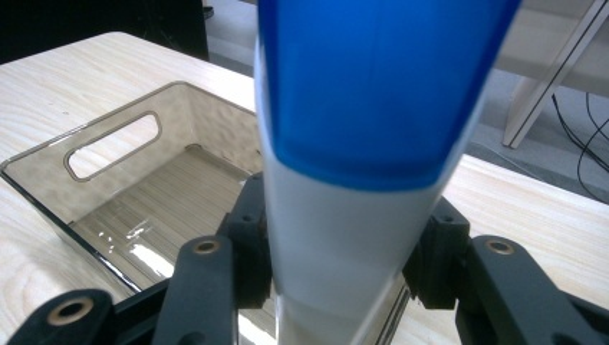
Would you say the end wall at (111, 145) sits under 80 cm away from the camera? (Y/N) Y
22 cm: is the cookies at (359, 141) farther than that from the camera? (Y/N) I can't find the cookies in this picture.
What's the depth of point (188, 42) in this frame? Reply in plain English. The camera depth at point (188, 42) is 132.0 cm.
